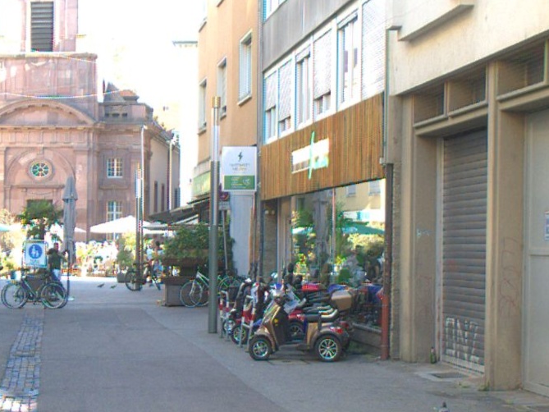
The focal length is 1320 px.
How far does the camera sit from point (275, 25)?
98.6ft

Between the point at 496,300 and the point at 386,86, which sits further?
the point at 386,86

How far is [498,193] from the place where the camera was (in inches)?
620

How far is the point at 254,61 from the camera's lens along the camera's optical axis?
3327cm

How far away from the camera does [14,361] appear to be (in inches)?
772

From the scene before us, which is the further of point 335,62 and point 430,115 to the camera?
point 335,62

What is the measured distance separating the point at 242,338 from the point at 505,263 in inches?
290

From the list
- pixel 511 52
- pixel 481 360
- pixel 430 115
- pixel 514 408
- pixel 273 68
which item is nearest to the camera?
pixel 514 408

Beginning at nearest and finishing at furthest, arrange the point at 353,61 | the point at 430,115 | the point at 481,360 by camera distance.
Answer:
the point at 481,360, the point at 430,115, the point at 353,61

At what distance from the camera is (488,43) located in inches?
618

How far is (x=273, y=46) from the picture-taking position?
3019 cm

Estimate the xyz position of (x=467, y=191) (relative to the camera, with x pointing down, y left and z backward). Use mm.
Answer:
(-174, -2600, -18357)

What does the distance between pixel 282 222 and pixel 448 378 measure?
573 inches

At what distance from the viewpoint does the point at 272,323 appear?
19953 millimetres

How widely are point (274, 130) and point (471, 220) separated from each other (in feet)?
41.4

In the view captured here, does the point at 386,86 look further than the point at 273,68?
No

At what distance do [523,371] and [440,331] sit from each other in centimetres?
360

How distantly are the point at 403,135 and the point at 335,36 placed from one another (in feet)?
15.2

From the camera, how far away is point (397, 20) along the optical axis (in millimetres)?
18593

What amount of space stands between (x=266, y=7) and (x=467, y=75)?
48.6 ft

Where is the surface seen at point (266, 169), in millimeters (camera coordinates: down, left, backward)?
(-802, 204, -30844)

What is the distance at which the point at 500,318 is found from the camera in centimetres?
1569

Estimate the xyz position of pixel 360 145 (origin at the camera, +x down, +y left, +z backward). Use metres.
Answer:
(-0.92, -1.36, -21.47)
